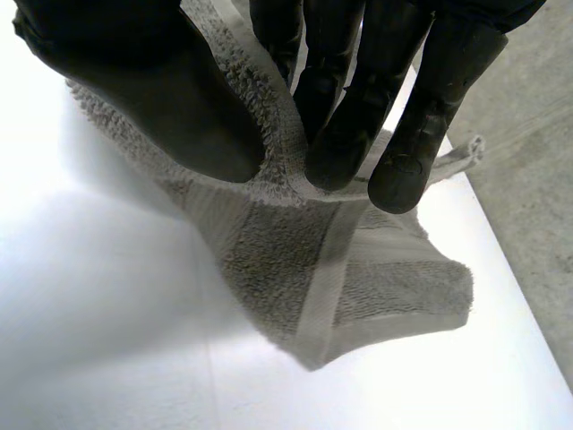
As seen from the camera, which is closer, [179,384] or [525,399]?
[179,384]

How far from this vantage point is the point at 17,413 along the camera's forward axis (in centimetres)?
12.0

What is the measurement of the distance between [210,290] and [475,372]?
281 mm

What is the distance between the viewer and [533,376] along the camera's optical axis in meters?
0.416

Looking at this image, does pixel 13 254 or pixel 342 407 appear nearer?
pixel 13 254

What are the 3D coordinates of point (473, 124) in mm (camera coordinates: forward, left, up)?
(617, -335, 153)

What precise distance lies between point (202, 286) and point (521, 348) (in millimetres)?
440

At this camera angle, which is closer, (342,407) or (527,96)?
(342,407)

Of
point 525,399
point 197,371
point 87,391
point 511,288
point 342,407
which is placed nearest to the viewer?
point 87,391

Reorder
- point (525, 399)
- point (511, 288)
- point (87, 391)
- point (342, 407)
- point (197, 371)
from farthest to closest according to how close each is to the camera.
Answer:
point (511, 288) > point (525, 399) > point (342, 407) > point (197, 371) > point (87, 391)

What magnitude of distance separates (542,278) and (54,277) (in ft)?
2.021

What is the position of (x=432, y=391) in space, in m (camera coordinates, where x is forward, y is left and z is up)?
(0.269, -0.115, -0.138)

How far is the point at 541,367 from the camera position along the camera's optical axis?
0.449 metres

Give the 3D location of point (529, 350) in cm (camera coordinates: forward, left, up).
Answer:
(44.8, -31.6, -17.8)

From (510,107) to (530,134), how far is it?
2.25 inches

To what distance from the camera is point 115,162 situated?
0.183 meters

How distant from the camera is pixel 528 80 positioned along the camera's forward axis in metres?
0.559

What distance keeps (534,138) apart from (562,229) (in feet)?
0.480

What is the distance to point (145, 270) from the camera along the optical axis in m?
0.168

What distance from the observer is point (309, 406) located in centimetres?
19.4

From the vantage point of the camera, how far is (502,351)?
38.9 centimetres

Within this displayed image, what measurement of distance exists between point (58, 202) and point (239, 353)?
112 mm

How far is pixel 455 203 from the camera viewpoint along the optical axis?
517 millimetres
